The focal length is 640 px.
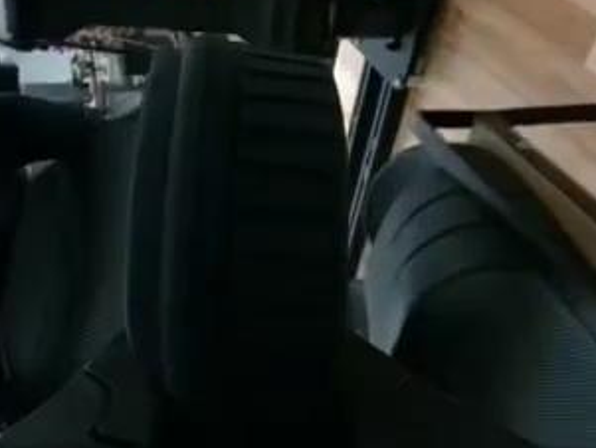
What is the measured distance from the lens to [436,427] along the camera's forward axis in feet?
0.22

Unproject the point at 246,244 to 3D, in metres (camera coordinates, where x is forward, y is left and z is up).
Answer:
(0.079, 0.007, -0.003)

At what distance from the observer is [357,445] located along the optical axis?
69 mm

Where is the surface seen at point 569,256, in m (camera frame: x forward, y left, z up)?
(0.219, -0.083, -0.010)

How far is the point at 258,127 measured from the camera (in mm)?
84

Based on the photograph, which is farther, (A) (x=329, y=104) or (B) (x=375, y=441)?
(A) (x=329, y=104)

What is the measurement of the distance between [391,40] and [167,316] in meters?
0.63

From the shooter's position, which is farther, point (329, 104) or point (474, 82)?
point (474, 82)

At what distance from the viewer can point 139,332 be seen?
0.08m

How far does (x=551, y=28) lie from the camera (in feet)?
1.67

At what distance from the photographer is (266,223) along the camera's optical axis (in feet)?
0.26

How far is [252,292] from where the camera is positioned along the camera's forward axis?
0.08 m

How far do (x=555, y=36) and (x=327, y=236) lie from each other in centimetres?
48.1

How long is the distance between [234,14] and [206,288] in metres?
0.54

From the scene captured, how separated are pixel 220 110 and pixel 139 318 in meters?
0.03

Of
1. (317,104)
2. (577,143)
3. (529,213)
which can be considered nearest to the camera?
(317,104)

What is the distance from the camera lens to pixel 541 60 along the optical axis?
20.54 inches
